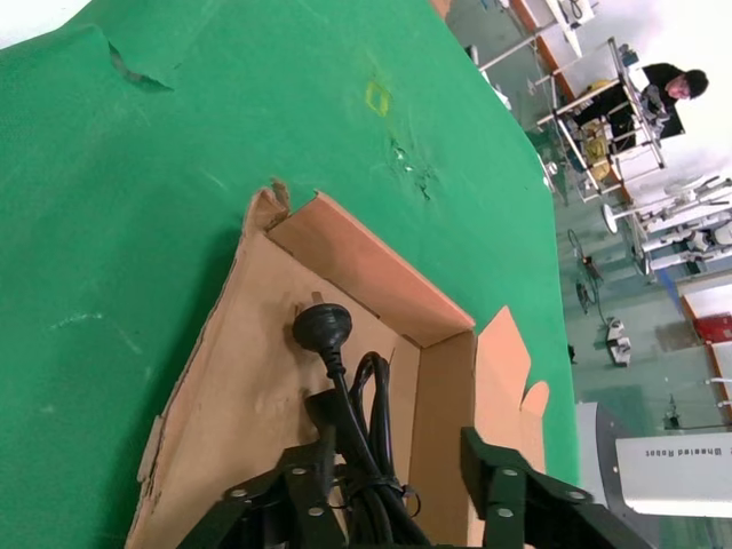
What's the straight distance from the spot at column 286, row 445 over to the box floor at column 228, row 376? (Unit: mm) As the crow flies, the spot at column 286, row 445 to the box floor at column 228, row 376 is 54 mm.
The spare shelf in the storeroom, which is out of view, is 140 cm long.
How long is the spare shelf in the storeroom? 140 cm
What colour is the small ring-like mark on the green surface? Yellow
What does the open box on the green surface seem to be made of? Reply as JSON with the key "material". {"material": "cardboard"}
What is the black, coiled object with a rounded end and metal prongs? It is a power cord with a plug.
